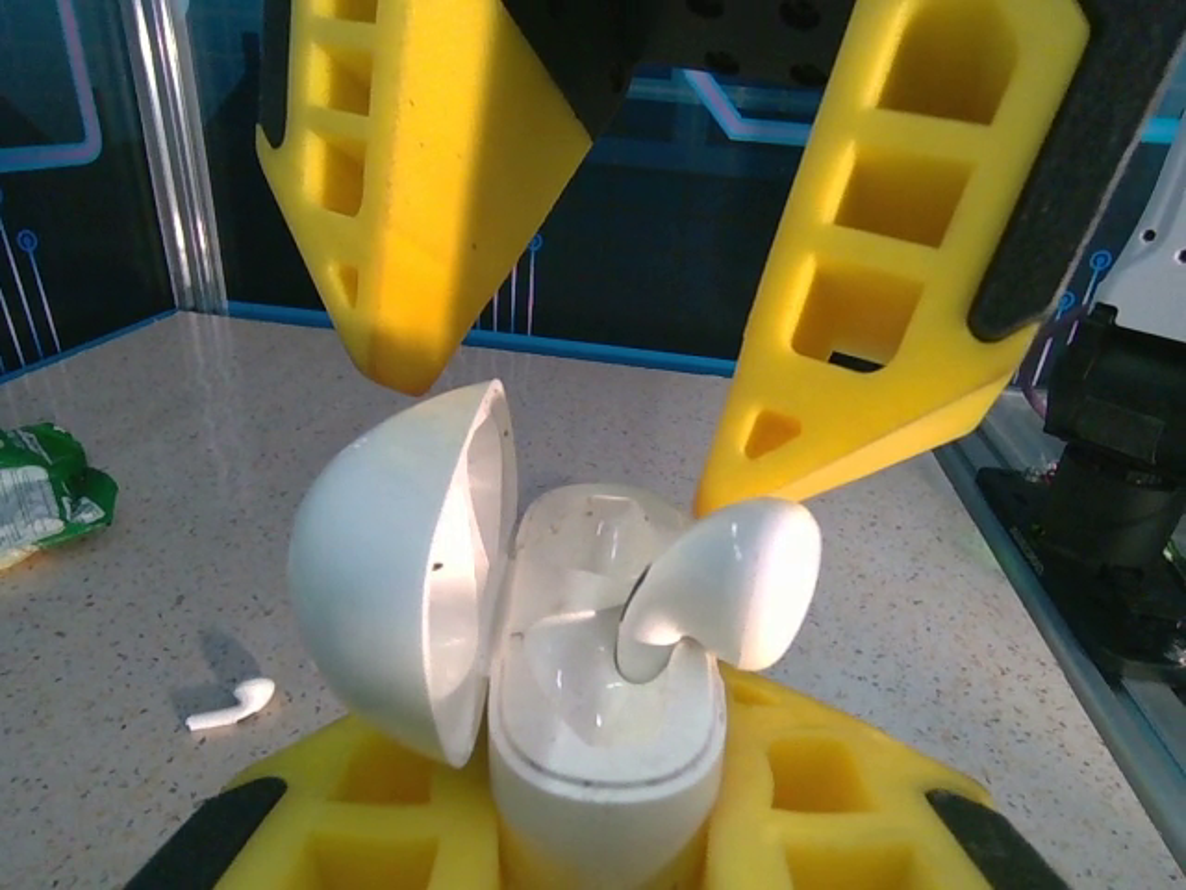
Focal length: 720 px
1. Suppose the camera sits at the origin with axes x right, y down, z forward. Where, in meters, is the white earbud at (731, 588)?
(0.011, 0.012, 0.059)
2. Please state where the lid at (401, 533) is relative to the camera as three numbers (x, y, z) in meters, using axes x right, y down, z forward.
(-0.017, 0.008, 0.062)
